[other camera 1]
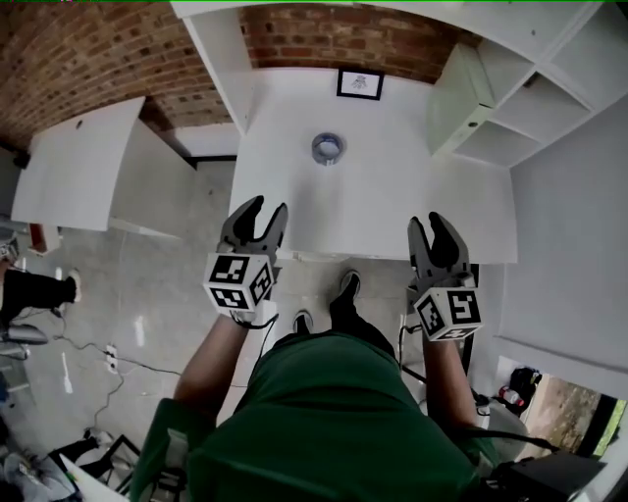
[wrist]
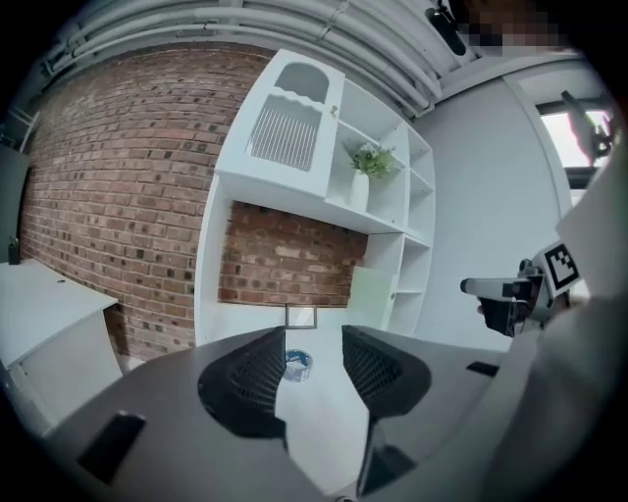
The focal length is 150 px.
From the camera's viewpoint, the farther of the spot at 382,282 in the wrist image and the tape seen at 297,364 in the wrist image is the spot at 382,282 in the wrist image.
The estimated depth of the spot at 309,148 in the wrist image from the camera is 39 cm.
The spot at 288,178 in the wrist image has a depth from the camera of 37 cm.
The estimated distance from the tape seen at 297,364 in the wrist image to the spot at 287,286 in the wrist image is 38 cm.
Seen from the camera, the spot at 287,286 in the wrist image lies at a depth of 74 cm.
